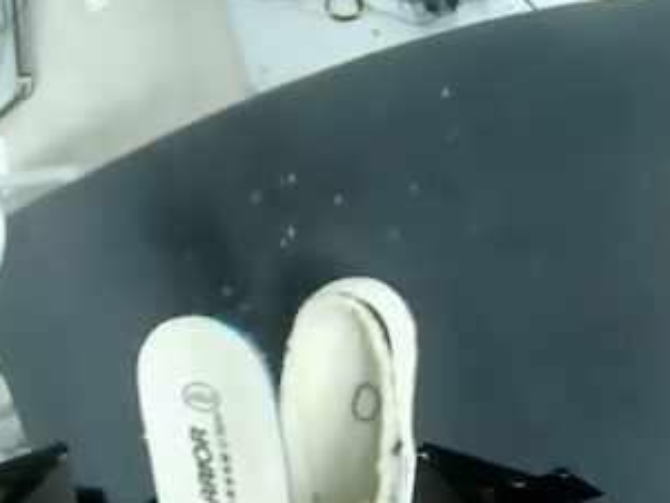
what is distance of the point at (61, 314) to the camera
Use mm.
468
Depth estimate for the point at (377, 297), please. Use mm.
297
What is the distance between the point at (557, 339) and the point at (199, 352), measured point to point (mm)?
226
Depth check: which is nearer the camera, the point at (141, 214) or the point at (508, 490)?
point at (508, 490)
